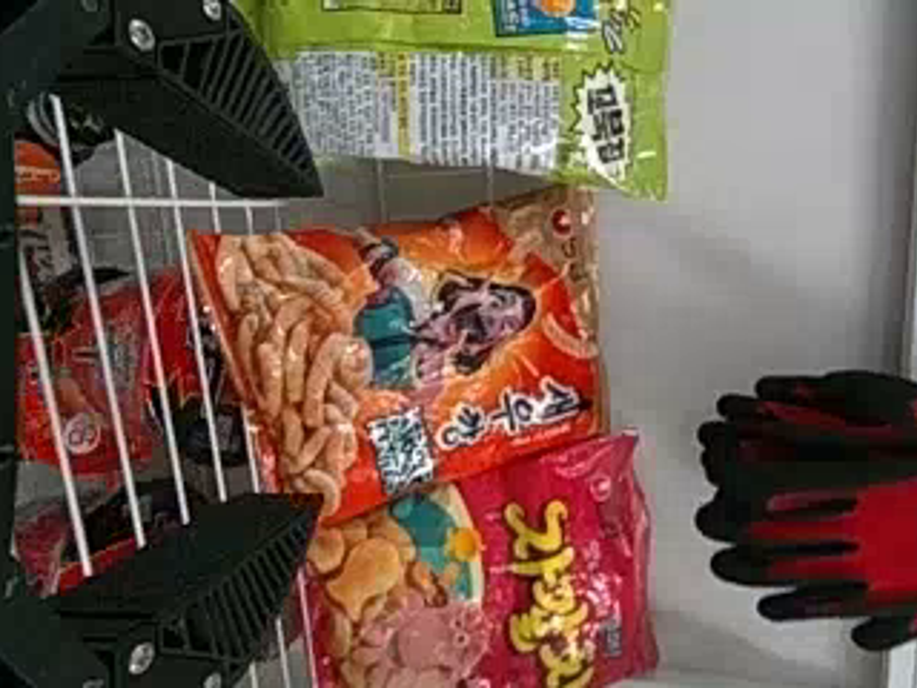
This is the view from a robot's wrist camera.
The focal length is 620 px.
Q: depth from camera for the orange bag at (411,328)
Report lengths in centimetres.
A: 33.1
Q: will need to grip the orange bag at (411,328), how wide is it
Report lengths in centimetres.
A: 20.0
